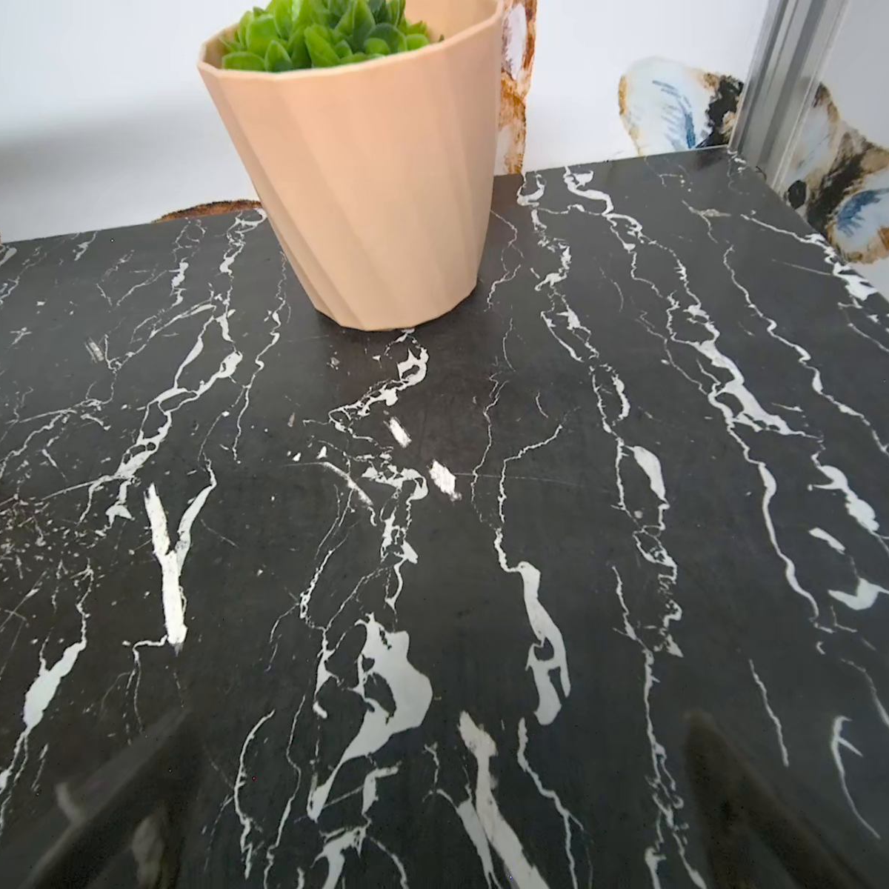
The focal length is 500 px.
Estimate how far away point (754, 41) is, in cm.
37.2
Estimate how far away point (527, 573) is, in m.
0.186
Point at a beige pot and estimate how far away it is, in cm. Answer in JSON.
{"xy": [364, 143], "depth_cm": 19.7}
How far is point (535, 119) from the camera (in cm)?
39.9
